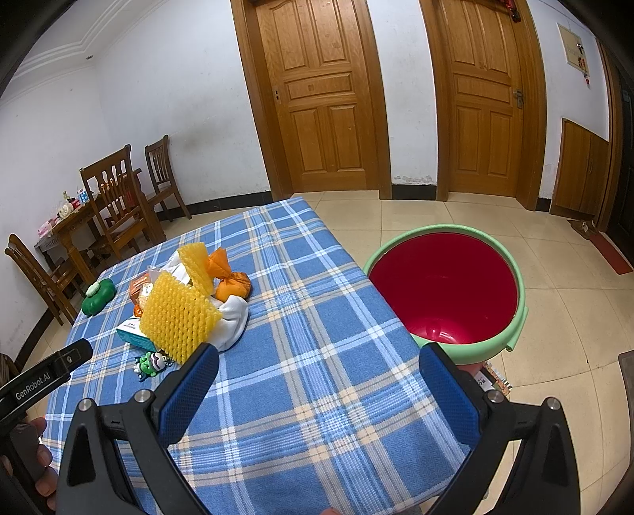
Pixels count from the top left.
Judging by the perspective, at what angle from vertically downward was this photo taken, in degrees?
56
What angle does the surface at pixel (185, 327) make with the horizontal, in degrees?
54
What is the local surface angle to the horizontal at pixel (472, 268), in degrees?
89
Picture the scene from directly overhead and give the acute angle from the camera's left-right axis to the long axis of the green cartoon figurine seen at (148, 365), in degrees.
27
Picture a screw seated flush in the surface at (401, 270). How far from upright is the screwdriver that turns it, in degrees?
87
